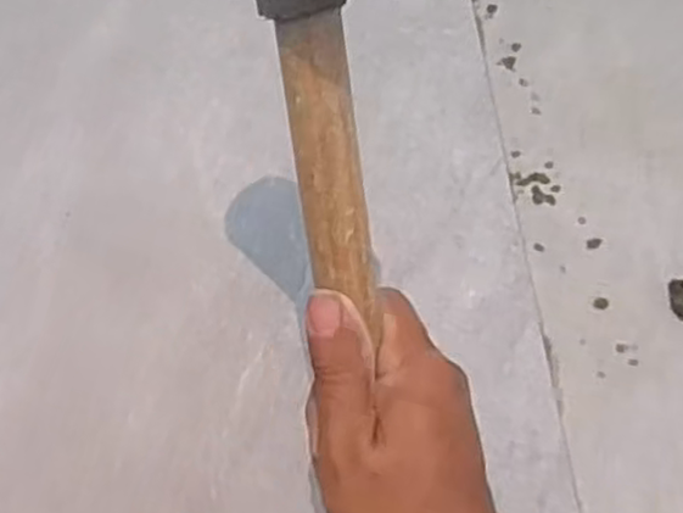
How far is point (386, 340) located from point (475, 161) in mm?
308

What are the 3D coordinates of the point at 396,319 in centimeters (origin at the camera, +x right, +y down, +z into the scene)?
(2.0, 2.5, 36.3)

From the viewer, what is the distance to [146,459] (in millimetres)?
529

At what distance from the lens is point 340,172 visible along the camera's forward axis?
1.055 ft

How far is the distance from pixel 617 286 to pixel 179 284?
0.303m

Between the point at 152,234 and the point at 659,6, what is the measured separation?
45.1 cm

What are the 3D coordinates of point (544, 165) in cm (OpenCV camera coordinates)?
(14.6, -7.2, 64.4)

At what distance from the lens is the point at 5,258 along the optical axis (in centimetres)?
54.6

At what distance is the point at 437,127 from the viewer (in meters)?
0.636

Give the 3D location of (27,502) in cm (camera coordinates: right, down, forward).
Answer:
(-19.4, 15.0, 50.2)

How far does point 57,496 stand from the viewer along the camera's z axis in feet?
1.668

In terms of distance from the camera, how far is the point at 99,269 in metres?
0.564

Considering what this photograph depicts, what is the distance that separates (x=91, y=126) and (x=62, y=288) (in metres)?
0.129

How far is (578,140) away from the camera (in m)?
0.653

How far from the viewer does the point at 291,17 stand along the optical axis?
0.948 ft

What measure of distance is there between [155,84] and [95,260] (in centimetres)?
15.1

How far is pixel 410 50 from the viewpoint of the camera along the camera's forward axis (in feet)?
2.135
